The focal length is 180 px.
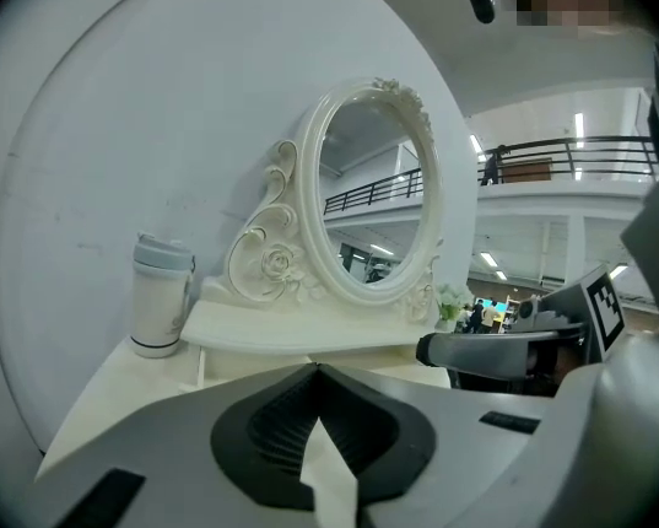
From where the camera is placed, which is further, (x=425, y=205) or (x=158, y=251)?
(x=425, y=205)

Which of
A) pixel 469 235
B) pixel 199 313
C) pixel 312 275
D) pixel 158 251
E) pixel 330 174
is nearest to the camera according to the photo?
pixel 158 251

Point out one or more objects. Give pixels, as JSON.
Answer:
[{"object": "mirror", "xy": [369, 198]}]

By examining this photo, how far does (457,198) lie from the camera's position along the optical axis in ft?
2.650

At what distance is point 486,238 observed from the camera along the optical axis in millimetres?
3754

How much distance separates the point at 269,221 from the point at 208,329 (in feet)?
0.694

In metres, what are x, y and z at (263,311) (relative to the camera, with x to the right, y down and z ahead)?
(-0.128, 0.092, 0.338)

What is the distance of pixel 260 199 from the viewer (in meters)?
0.361

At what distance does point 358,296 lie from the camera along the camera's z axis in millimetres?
443

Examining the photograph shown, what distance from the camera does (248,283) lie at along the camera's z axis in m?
0.320

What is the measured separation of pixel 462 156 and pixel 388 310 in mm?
1023

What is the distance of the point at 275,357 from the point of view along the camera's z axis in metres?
0.230

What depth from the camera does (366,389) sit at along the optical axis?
7.1cm

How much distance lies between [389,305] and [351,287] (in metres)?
0.168

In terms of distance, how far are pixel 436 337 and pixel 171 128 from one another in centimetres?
52.5

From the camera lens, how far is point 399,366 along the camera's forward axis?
0.447 metres

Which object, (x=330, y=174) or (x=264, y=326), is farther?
(x=330, y=174)

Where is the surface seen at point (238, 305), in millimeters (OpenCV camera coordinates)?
(-166, 76, 312)
